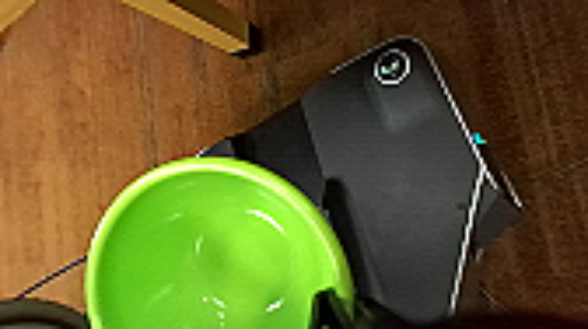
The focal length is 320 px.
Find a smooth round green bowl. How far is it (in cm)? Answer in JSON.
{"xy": [215, 253], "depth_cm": 16.6}
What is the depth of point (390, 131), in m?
0.490
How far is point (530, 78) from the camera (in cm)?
62.8
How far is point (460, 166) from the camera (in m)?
0.431
